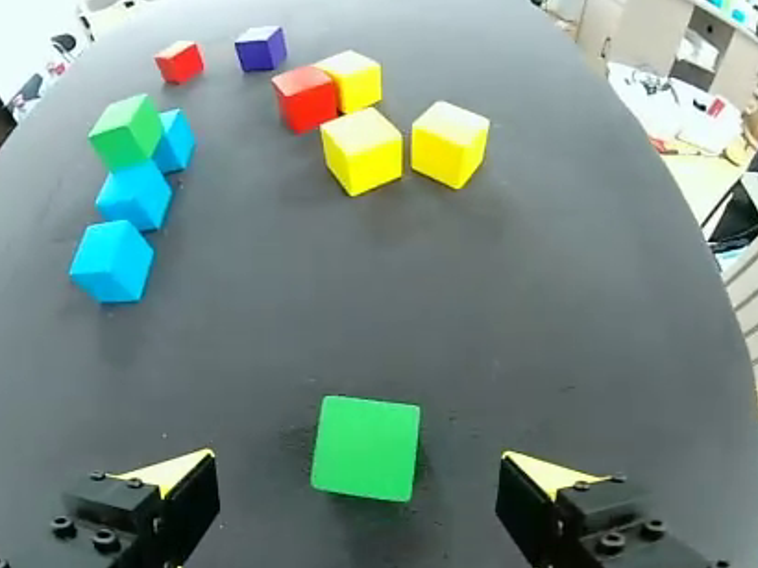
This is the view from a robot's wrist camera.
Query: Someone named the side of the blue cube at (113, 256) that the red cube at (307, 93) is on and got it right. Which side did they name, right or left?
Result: right
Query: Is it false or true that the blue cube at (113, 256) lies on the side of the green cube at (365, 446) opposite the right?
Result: true
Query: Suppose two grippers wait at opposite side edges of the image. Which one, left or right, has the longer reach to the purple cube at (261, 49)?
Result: right
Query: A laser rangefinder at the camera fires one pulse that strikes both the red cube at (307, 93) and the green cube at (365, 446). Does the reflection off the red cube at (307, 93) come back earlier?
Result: no
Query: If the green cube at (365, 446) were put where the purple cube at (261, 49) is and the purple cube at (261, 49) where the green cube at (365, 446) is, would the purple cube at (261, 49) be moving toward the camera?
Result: yes
